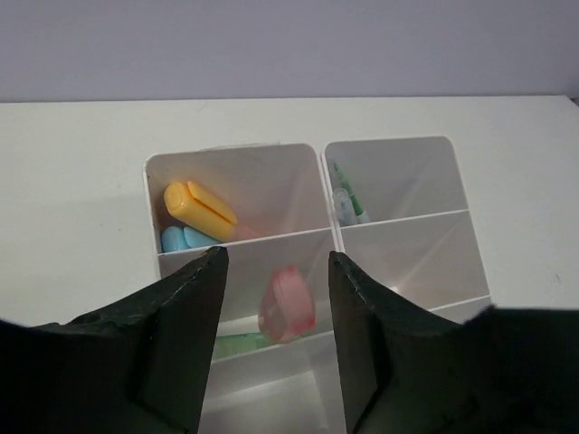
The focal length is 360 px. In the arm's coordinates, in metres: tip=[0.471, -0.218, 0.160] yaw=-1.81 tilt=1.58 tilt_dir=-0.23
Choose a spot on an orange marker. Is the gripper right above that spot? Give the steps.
Orange marker: pixel (201, 207)
Where the gripper would land: (244, 365)
Offset right in the picture ≈ -0.038 m
Offset up in the picture ≈ 0.047 m
Picture right, in the arm's axes = (cos(yaw), sin(yaw)) = (cos(-1.81), sin(-1.81)) = (-0.237, -0.972)
Picture up, in the arm's axes = (-sin(yaw), cos(yaw)) = (0.972, -0.237)
Move = offset right × picture right + offset up × picture up = -0.038 × (-0.237, -0.972) + 0.047 × (0.972, -0.237) = (0.055, 0.026) m
New position = tip + move = (0.471, -0.218) + (0.055, 0.026) = (0.526, -0.192) m
Distance to move = √(0.055² + 0.026²) = 0.061 m
Lined up (within 0.02 m)? 0.061 ≥ 0.02, so no
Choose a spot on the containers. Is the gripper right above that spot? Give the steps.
Containers: pixel (408, 172)
Where the gripper would land: (244, 365)
Offset right in the picture ≈ 0.094 m
Offset up in the picture ≈ 0.103 m
Picture right, in the arm's axes = (cos(yaw), sin(yaw)) = (cos(-1.81), sin(-1.81)) = (-0.237, -0.972)
Picture up, in the arm's axes = (-sin(yaw), cos(yaw)) = (0.972, -0.237)
Move = offset right × picture right + offset up × picture up = 0.094 × (-0.237, -0.972) + 0.103 × (0.972, -0.237) = (0.078, -0.116) m
New position = tip + move = (0.471, -0.218) + (0.078, -0.116) = (0.549, -0.334) m
Distance to move = √(0.078² + (-0.116)²) = 0.140 m
Lined up (within 0.02 m)? 0.140 ≥ 0.02, so no
